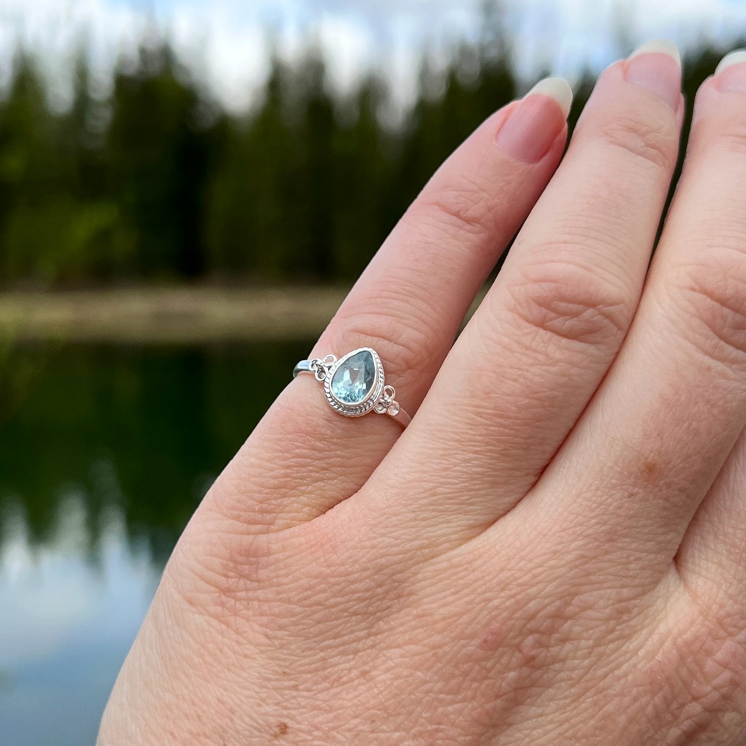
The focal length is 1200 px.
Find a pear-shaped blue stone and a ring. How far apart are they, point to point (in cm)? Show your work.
Pear-shaped blue stone: at (354, 378), depth ~ 17.3 cm
Ring: at (355, 384), depth ~ 17.2 cm
Gap in the image plane ~ 0.1 cm
Depth gap = 17.3 - 17.2 = 0.1 cm
Straight-line distance = sqrt(gap in the image plane**2 + depth gap**2) = sqrt(0.1**2 + 0.1**2) = 0.1 cm
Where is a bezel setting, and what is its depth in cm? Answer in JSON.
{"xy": [368, 396], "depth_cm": 17.1}
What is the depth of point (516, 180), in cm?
18.0
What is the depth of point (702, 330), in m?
0.159
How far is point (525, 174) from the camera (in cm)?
18.0
